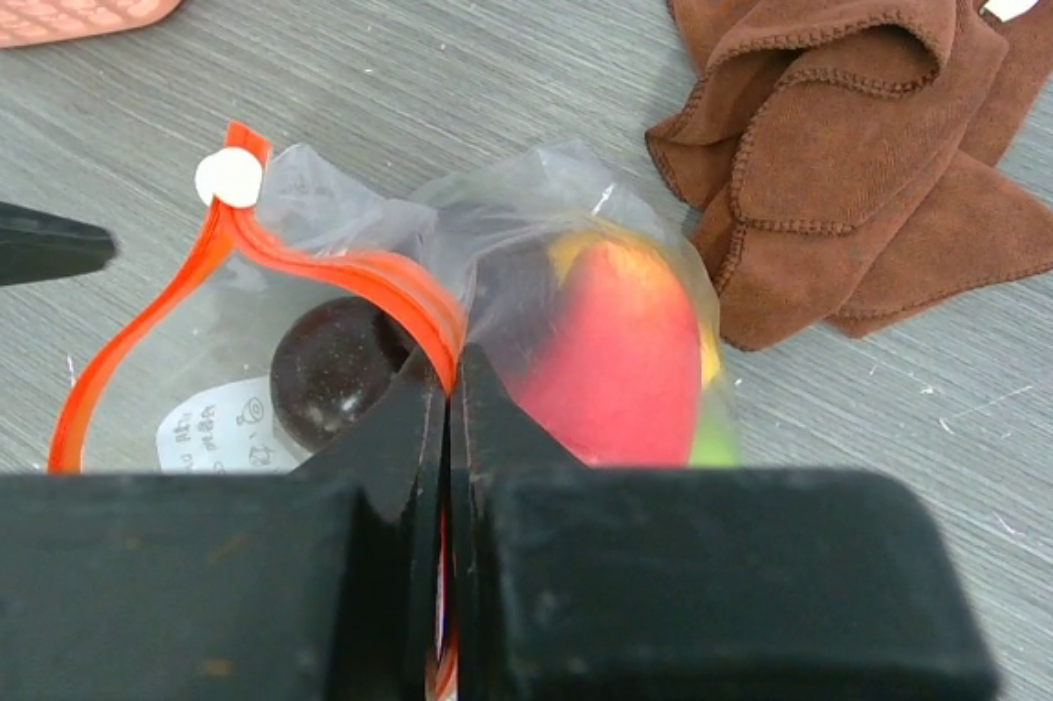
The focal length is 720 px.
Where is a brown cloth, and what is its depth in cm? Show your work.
Position in the image: (837, 141)
Endpoints: (649, 134), (1017, 129)
Span in pixels = sqrt((1017 - 649)^2 + (134 - 129)^2) = 368 px
Real span: about 16.8 cm
Depth = focal length * real span / span in pixels = 720 * 16.8 / 368 = 32.9 cm
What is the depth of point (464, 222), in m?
0.368
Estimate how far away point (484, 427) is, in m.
0.097
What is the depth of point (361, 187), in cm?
38.4
